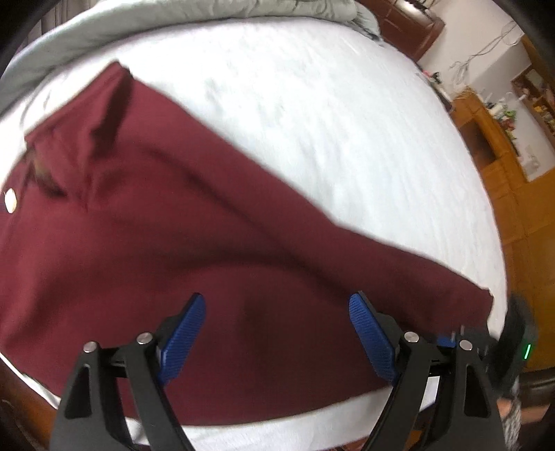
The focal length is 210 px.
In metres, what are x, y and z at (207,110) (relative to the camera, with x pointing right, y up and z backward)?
(-0.089, 0.162, -0.229)

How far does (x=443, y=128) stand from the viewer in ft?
1.771

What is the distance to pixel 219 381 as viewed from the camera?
0.451ft

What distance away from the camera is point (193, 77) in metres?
0.247

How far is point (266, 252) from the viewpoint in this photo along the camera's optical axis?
0.193 metres

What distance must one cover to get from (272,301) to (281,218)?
7.5 centimetres

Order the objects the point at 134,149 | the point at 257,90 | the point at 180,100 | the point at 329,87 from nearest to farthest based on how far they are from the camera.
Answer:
the point at 134,149 < the point at 180,100 < the point at 257,90 < the point at 329,87

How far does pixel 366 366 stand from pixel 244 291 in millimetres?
151

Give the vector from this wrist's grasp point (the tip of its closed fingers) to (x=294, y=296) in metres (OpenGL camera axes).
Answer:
(0.016, -0.018, -0.053)

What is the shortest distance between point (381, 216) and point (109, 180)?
0.325 meters

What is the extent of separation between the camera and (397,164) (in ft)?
1.091

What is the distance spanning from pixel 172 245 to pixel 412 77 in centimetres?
124.7

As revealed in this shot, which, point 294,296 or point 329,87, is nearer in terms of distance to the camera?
point 294,296

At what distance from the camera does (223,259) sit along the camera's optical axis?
178 millimetres

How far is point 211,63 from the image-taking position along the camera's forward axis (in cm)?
27.5

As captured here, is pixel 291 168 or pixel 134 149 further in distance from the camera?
pixel 291 168

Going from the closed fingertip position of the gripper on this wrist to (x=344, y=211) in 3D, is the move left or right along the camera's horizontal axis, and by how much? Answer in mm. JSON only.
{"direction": "right", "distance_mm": 82}

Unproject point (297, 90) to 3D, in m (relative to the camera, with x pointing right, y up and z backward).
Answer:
(0.036, 0.266, -0.321)

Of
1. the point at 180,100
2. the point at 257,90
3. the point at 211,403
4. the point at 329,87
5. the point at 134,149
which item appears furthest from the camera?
the point at 329,87

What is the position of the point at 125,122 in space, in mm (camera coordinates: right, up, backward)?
(-169, 127, -168)

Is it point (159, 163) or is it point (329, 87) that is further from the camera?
point (329, 87)

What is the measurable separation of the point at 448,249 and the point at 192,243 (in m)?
0.402

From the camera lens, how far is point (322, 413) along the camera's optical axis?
0.156m

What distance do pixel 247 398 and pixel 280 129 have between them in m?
0.304

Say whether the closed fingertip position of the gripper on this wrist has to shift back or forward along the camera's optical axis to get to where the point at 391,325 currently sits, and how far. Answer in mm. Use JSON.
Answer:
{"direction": "back", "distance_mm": 51}

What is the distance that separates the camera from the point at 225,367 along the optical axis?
0.143 m

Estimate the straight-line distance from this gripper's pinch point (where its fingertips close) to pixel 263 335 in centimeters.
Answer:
5.6
